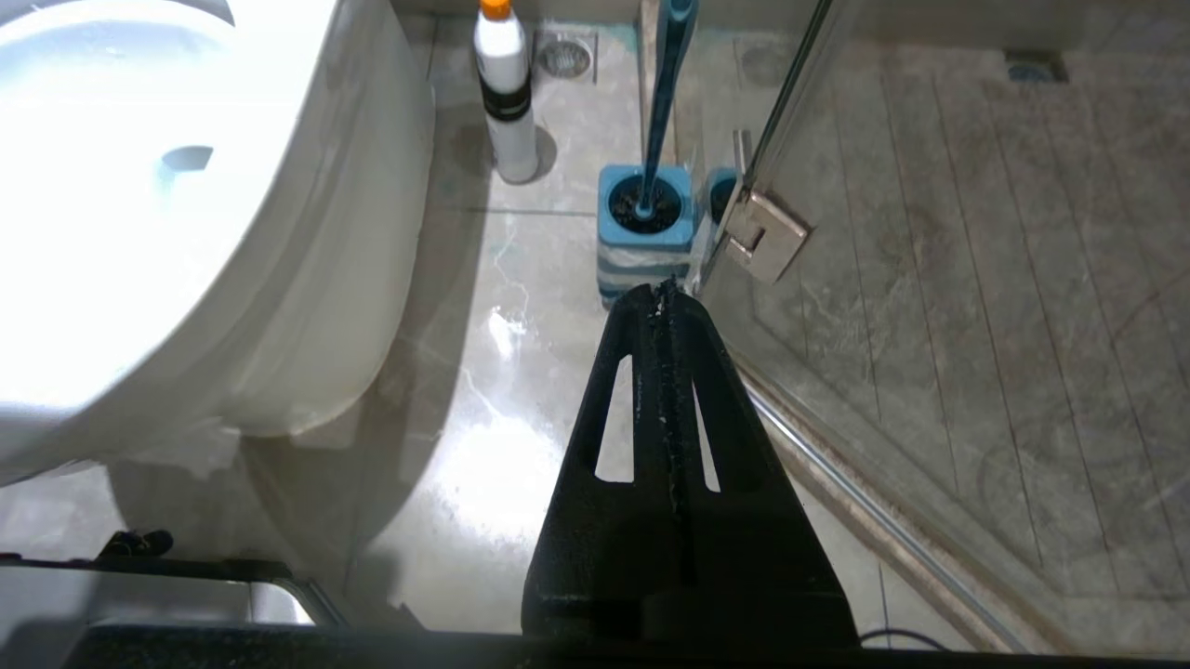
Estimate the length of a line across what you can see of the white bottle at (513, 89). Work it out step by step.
Physical span ≈ 5.4 cm
Opposite edges: (483, 93), (530, 87)
Apparent span = √((530 − 483)² + (93 − 87)²) = 47 px
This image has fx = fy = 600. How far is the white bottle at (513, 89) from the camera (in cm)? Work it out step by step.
Depth = focal length × physical span ÷ apparent span = 600 × 5.4 ÷ 47 = 68.9 cm
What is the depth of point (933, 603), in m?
0.634
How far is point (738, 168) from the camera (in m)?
0.458
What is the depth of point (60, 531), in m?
0.669
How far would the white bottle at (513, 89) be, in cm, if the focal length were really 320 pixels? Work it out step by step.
Depth = focal length × physical span ÷ apparent span = 320 × 5.4 ÷ 47 = 36.8 cm
